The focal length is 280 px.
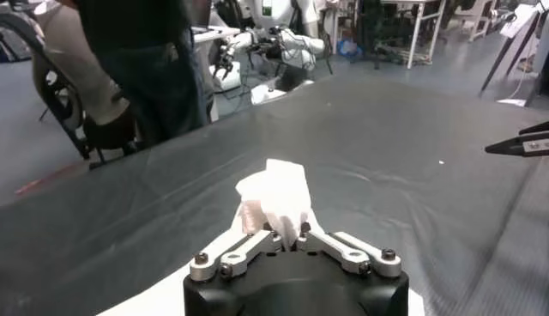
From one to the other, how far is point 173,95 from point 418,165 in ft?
2.88

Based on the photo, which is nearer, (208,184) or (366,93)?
(208,184)

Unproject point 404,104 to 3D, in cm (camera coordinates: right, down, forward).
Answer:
(29.3, -12.3, 63.5)

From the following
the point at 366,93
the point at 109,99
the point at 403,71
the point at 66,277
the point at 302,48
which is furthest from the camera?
the point at 403,71

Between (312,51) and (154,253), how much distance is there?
1706 mm

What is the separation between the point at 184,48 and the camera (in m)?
0.97

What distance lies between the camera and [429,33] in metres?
3.40

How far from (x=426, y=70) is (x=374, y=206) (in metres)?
3.17

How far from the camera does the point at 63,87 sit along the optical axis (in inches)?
50.09

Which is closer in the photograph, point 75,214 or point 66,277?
point 66,277

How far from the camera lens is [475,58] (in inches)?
126.15

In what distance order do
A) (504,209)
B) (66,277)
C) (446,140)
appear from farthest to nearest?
(446,140)
(504,209)
(66,277)

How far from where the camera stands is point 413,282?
0.28 m

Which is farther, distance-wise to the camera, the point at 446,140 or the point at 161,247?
the point at 446,140

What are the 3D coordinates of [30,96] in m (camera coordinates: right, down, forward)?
(-2.733, -0.693, 3.120)

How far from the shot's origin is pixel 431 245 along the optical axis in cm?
32.1

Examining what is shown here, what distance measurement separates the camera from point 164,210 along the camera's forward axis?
385 millimetres

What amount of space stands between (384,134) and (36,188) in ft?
6.90

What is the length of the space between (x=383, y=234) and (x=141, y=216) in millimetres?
313

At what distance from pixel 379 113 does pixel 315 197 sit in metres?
0.30

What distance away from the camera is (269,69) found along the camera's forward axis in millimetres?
3393

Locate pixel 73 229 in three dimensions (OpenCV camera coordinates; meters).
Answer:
(-0.262, 0.092, 0.362)

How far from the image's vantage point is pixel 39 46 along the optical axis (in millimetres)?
1135
